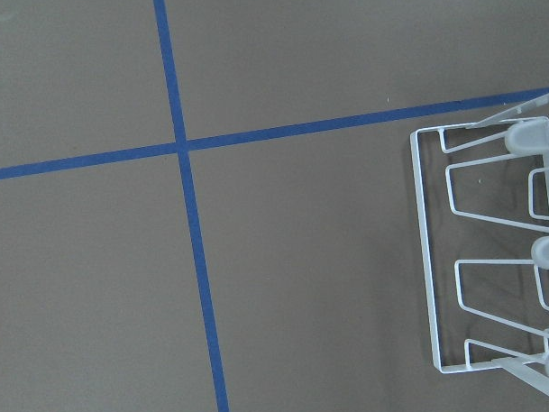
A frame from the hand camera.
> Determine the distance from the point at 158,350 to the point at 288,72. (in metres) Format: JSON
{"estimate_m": 0.29}
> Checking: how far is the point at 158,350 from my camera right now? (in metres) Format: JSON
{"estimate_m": 0.39}
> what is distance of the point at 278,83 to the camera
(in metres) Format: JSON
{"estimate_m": 0.40}
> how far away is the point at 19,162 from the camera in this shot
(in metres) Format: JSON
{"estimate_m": 0.39}
